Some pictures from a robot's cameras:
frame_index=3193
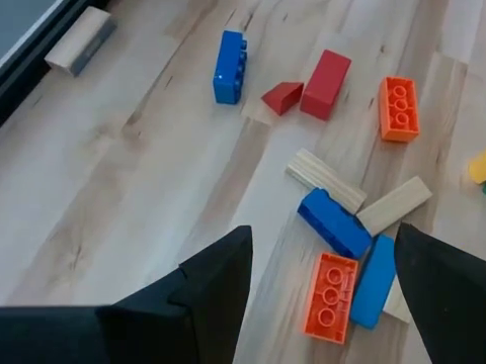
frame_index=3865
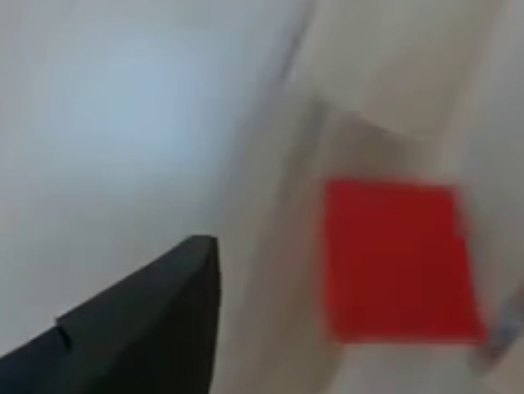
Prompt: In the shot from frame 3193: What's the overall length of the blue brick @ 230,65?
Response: I'd put the blue brick @ 230,65 at 7.3cm.

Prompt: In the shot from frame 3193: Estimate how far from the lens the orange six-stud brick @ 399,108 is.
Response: 33.8cm from the camera.

